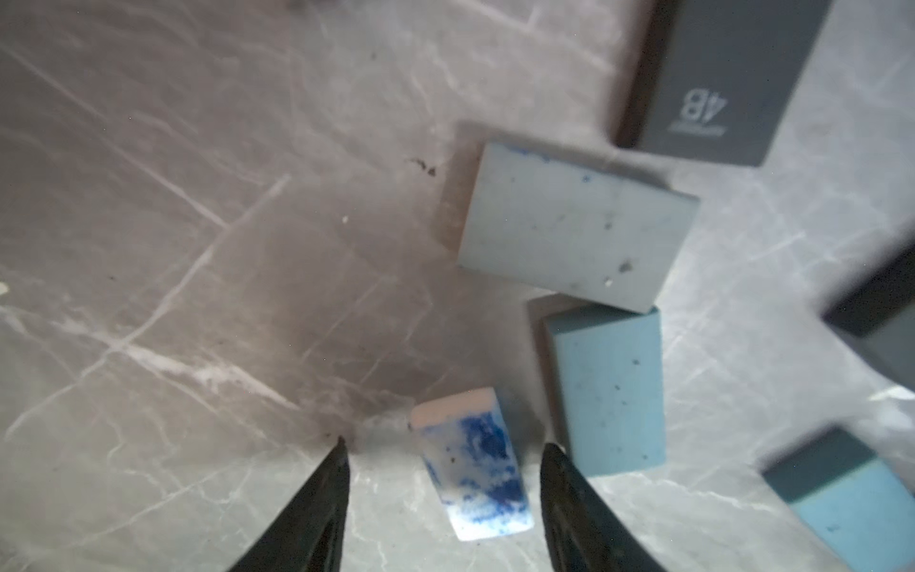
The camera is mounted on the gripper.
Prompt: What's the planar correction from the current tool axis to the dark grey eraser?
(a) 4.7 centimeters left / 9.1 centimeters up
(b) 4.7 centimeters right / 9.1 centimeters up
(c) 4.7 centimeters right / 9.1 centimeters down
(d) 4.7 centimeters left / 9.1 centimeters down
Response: (b)

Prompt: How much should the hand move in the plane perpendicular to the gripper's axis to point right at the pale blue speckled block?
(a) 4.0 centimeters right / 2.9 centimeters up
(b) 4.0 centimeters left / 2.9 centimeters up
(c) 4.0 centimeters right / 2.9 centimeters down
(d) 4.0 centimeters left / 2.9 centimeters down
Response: (a)

